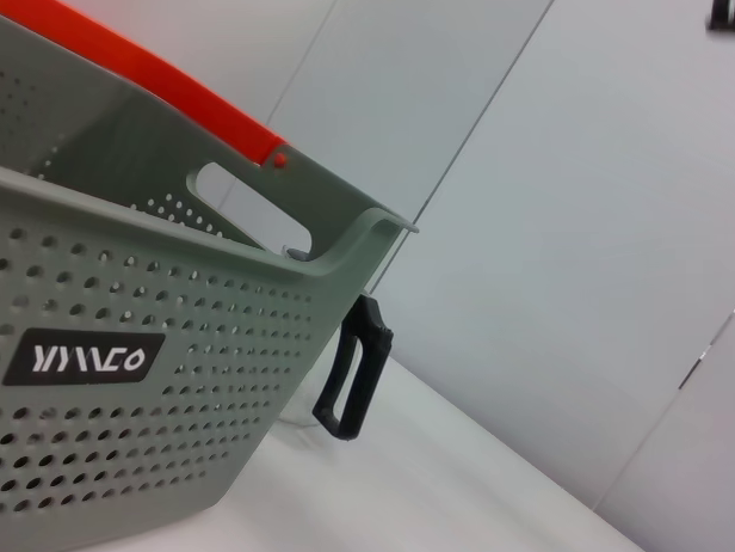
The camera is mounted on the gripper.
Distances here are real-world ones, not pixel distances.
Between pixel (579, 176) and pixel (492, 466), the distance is 37.0 cm.
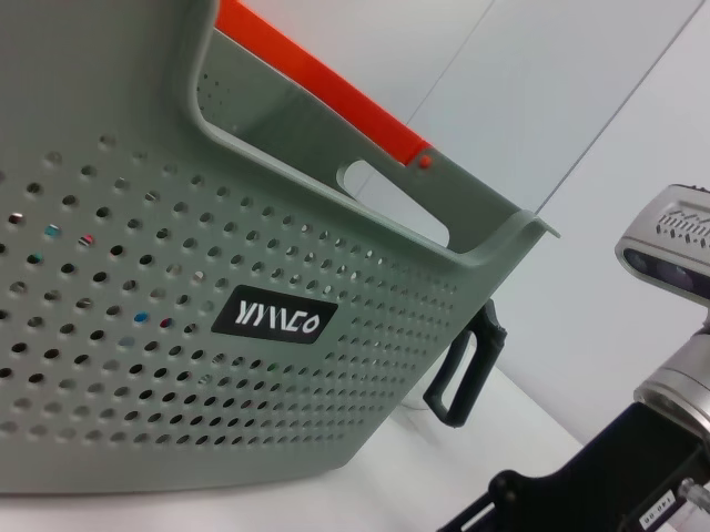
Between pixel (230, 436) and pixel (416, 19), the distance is 41.3 cm.
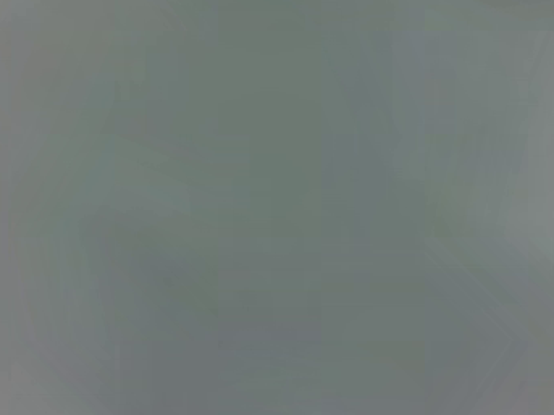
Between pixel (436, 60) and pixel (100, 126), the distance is 7.6 cm.
